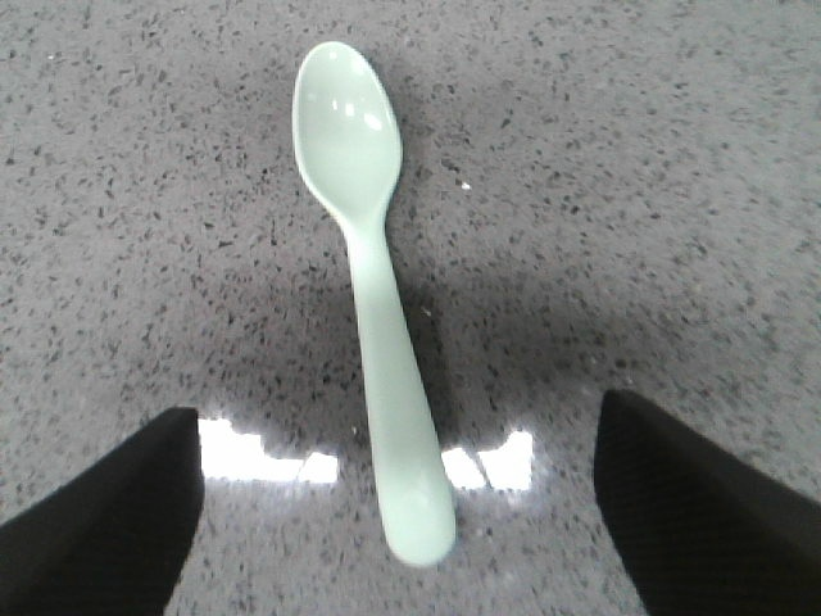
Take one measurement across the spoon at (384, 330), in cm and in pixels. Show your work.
Actual size: about 16.2 cm
Opposite edges: (327, 42), (431, 563)
Size in the image = sqrt((431 - 327)^2 + (563 - 42)^2) = 531 px
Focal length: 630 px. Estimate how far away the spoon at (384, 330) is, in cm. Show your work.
Distance from the camera = focal length * actual size / size in the image = 630 * 16.2 / 531 = 19.2 cm
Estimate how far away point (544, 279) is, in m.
0.206
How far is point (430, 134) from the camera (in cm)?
20.8
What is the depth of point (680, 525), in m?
0.092
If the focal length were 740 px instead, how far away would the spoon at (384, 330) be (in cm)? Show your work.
Distance from the camera = focal length * actual size / size in the image = 740 * 16.2 / 531 = 22.6 cm
